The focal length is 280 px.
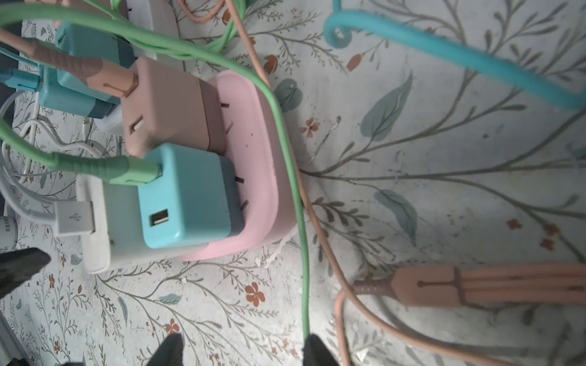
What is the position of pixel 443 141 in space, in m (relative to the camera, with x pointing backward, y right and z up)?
(-0.135, 0.064, 0.017)

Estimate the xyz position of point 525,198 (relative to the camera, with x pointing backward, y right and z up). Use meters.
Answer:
(-0.123, 0.086, -0.006)

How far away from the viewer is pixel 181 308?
0.20 m

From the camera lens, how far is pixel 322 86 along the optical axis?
0.16 metres

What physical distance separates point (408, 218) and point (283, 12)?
13.4 centimetres

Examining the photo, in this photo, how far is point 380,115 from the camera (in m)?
0.15

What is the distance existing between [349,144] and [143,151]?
0.338ft

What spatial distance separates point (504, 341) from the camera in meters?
0.12

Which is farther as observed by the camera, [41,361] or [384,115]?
[41,361]

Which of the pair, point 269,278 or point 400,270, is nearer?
point 400,270

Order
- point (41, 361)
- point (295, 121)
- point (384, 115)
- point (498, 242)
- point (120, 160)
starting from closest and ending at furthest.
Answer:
point (120, 160), point (498, 242), point (384, 115), point (295, 121), point (41, 361)

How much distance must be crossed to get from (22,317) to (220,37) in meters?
0.49

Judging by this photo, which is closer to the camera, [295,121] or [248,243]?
[248,243]

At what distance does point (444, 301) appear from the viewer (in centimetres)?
11.6

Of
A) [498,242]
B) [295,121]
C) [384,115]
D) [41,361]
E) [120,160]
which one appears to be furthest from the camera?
[41,361]

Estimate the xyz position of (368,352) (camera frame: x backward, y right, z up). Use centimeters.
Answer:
(-14.2, 3.6, -7.8)

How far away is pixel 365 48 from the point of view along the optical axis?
15.3cm

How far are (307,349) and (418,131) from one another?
3.99 inches

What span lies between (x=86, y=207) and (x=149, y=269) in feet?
0.44

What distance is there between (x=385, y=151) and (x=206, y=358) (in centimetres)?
17.4

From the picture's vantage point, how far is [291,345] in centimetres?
15.9

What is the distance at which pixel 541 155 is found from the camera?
122 millimetres

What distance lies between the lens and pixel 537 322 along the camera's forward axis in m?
0.12
